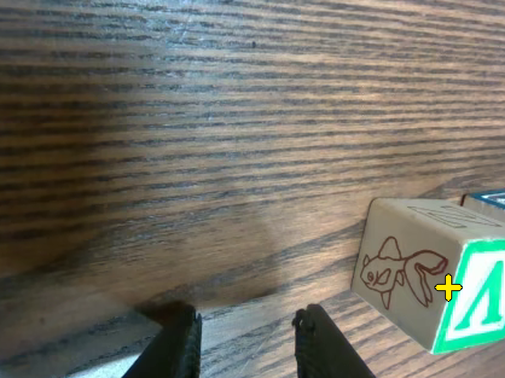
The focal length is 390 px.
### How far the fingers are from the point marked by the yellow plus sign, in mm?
about 49 mm

